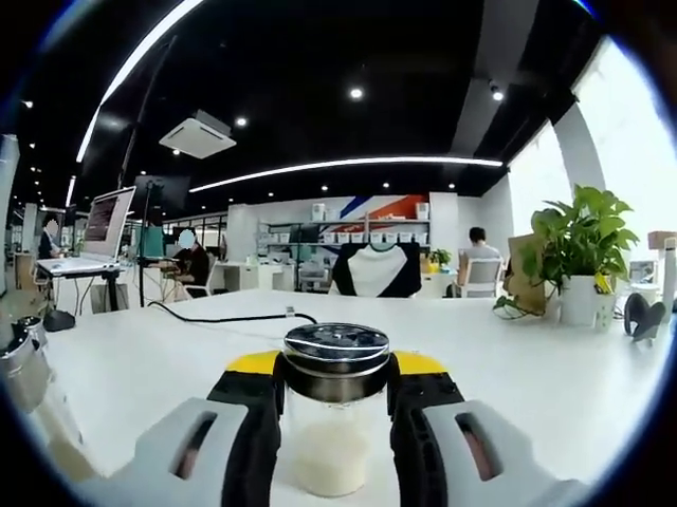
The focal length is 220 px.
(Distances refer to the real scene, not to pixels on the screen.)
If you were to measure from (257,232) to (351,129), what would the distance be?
344.6cm

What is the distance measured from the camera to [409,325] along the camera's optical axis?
0.508m

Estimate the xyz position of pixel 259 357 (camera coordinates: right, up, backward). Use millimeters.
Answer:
(-37, -50, -94)

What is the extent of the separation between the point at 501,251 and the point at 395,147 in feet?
9.165

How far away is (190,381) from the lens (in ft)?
0.658

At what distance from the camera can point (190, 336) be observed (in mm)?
345

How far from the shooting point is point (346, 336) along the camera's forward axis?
105 mm

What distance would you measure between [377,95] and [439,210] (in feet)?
10.175

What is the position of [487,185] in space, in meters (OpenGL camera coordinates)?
(3.268, 1.476, -3.883)

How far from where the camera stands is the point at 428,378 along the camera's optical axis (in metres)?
0.073

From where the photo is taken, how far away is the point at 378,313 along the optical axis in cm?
64.6

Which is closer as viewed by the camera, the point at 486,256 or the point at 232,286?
the point at 486,256

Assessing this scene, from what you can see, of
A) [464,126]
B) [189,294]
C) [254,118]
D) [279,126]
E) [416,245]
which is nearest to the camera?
[416,245]

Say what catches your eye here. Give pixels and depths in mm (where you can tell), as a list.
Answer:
- glass seasoning bottle [336, 423]
- laptop [101, 226]
- black cable [227, 320]
- potted plant [577, 264]
- white table [159, 359]: 226 mm

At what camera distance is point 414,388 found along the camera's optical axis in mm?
68

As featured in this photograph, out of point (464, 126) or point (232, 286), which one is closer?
point (464, 126)

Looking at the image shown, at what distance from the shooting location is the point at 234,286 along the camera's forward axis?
138.75 inches

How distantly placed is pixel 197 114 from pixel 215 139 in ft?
1.695
